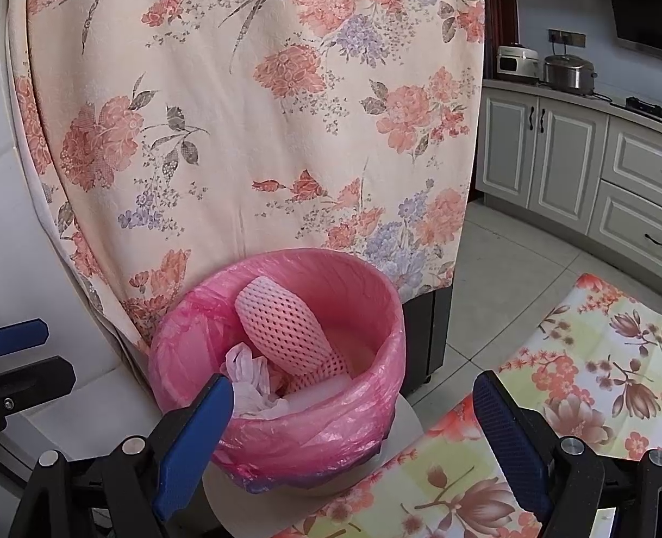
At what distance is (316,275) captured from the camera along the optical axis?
0.407 metres

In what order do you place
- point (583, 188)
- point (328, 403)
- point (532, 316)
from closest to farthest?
point (328, 403), point (532, 316), point (583, 188)

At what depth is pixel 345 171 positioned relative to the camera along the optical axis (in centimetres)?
45.3

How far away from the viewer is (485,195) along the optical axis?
1.906 metres

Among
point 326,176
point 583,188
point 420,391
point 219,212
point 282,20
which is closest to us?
point 282,20

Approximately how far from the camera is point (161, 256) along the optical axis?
1.152ft

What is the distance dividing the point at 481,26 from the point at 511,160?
1.380m

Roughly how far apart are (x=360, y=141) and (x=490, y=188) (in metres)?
1.667

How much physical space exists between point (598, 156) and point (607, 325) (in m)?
1.361

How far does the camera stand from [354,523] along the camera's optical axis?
20.7cm

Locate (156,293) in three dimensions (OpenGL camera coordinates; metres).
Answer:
(-0.204, -0.026, -0.354)

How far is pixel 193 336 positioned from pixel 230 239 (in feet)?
0.460

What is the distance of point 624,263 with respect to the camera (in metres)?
1.198

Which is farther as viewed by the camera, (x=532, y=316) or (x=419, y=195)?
(x=532, y=316)

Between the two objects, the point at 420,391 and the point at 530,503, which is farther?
the point at 420,391

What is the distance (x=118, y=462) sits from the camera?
0.060 metres

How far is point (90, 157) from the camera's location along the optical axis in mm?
267

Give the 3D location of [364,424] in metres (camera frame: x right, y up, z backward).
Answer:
(0.026, -0.126, -0.251)

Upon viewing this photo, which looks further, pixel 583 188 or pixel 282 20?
pixel 583 188

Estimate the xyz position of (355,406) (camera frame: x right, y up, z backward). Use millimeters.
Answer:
(17, -99, -229)

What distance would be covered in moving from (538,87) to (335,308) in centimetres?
162.3

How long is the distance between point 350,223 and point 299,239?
79 mm

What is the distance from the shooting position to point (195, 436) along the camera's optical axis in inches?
3.28
